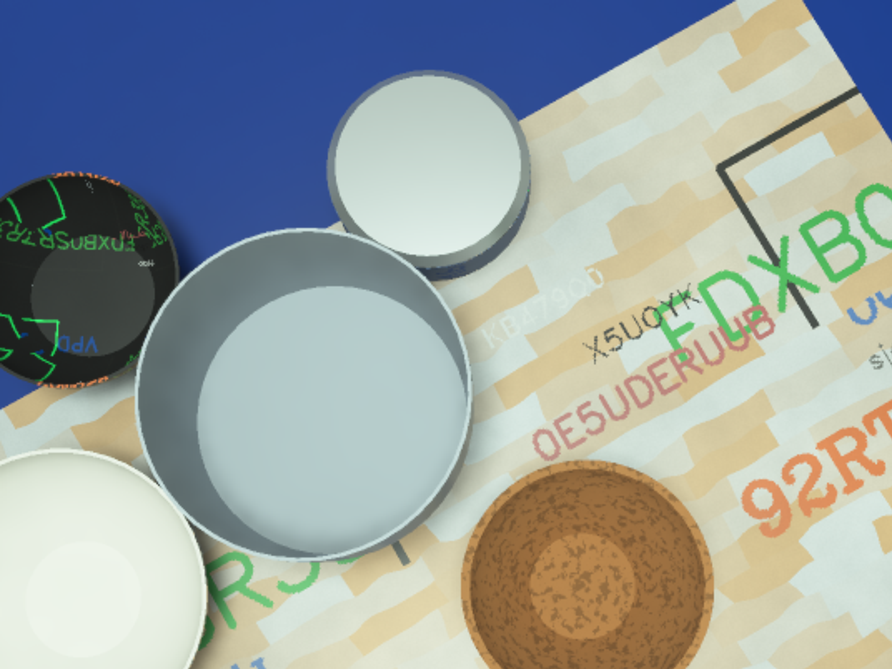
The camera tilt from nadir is 11°.
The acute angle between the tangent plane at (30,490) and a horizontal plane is 46°.
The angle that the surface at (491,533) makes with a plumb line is 22°.
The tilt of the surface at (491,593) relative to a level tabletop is 61°.
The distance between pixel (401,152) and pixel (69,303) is 16 cm.
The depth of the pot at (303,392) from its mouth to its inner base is 8 cm.
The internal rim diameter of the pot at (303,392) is 12 cm.
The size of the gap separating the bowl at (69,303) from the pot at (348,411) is 1 cm.
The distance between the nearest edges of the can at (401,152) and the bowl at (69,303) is 7 cm.
